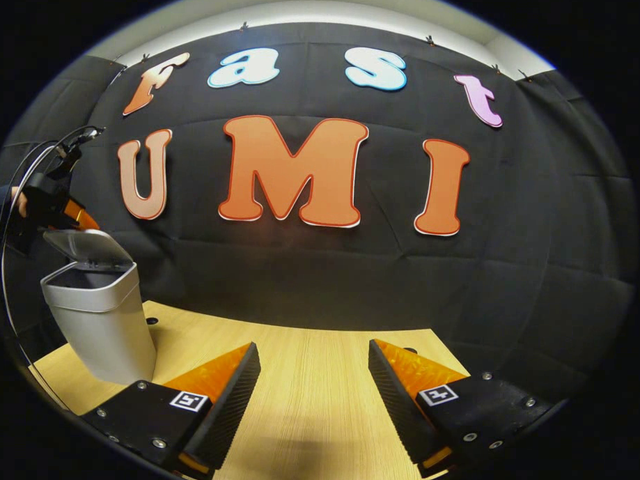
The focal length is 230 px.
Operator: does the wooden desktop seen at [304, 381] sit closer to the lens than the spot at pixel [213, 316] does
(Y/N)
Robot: Y.
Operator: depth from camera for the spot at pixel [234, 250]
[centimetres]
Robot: 54.3 cm or so.
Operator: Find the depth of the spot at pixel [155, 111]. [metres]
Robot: Approximately 0.441 m.
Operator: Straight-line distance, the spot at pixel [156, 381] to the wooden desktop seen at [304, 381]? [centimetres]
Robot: The distance is about 33.9 cm.
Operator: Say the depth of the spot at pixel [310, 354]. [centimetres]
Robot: Around 49.8 cm.
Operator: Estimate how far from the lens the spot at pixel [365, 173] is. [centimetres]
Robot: Approximately 49.2 cm.
